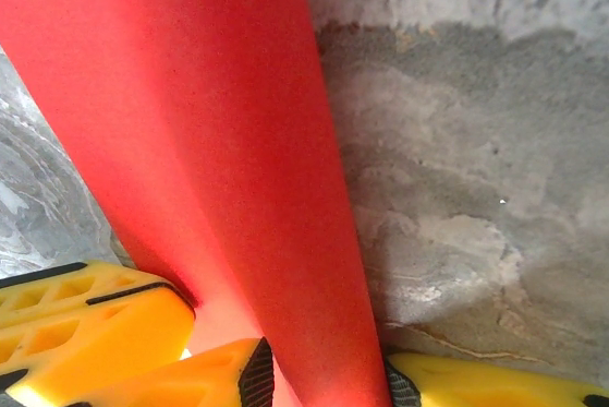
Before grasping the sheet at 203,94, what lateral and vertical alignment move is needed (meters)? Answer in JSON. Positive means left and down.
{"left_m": 0.015, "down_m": -0.062}
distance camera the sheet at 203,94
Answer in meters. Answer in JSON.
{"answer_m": 0.043}
